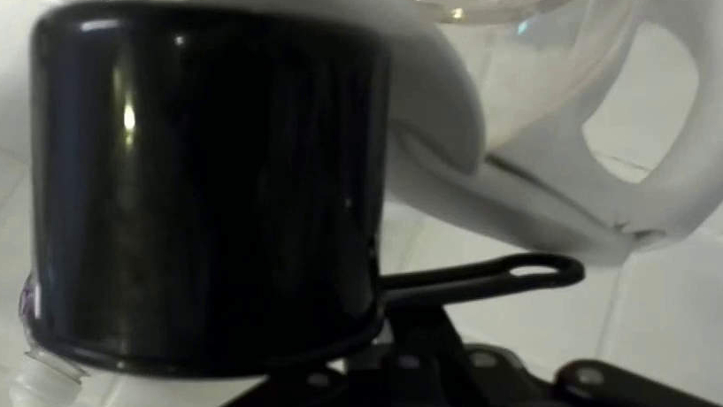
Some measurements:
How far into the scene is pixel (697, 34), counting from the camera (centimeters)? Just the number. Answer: 22.9
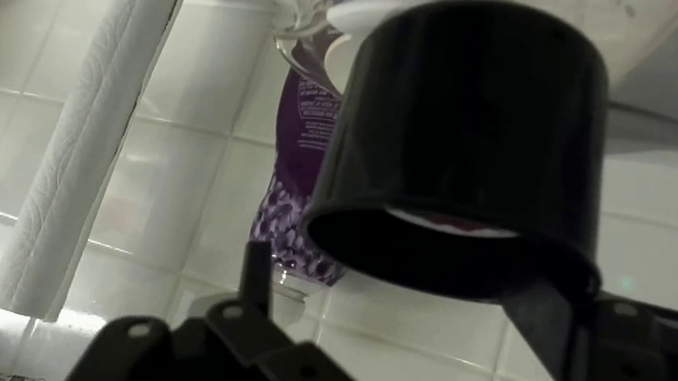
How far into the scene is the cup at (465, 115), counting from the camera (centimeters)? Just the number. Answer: 13.0
